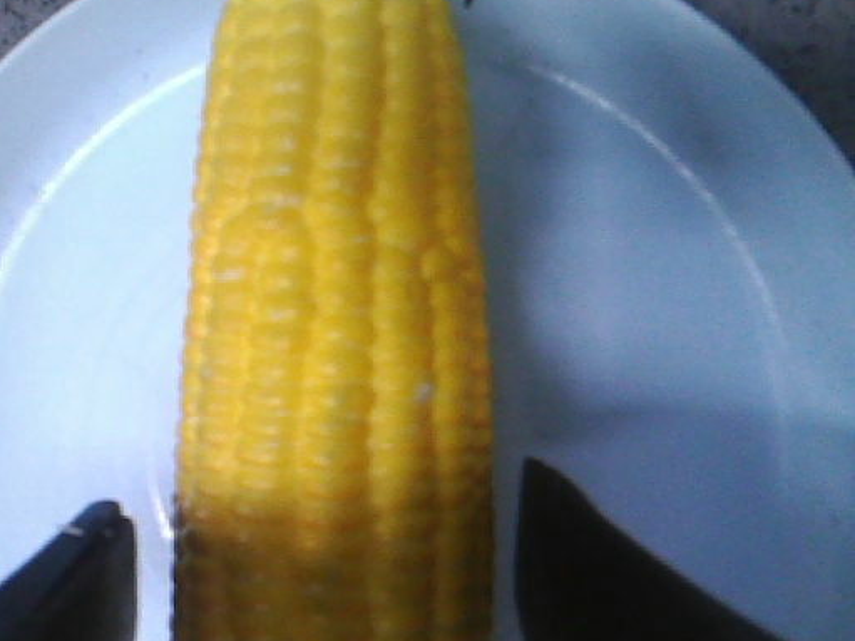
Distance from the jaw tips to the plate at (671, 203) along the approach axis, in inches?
1.3 inches
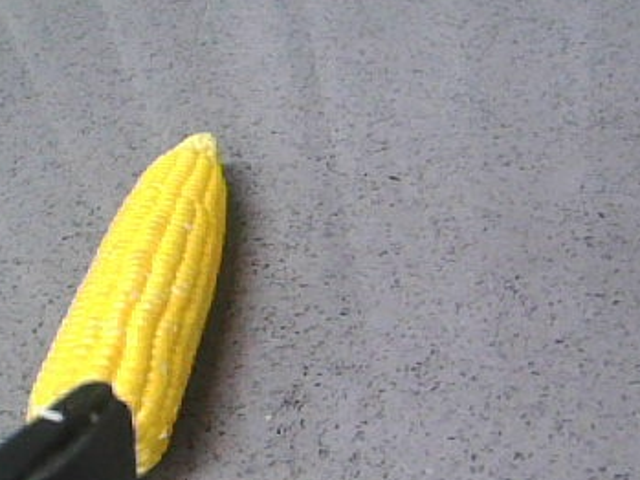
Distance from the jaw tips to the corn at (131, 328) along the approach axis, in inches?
6.9 inches
